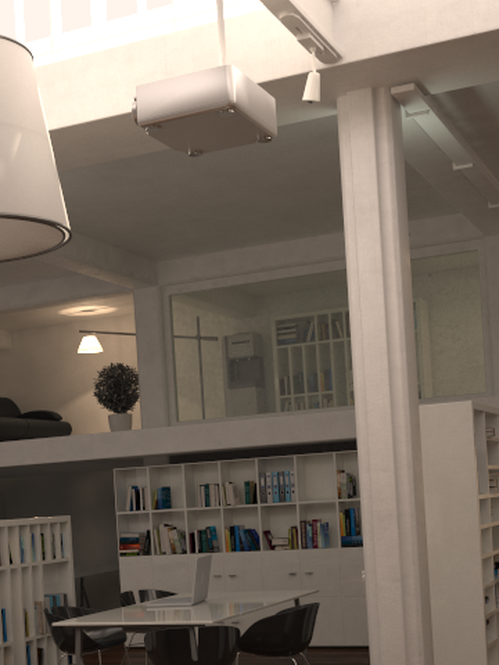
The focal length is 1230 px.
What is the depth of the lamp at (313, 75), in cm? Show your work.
Edges: (314, 54), (314, 103)
Physical span: about 33.0 cm
Span in pixels = 103 - 54 = 49 px
Depth = focal length * physical span / span in pixels = 1230 * 33.0 / 49 = 828.4 cm
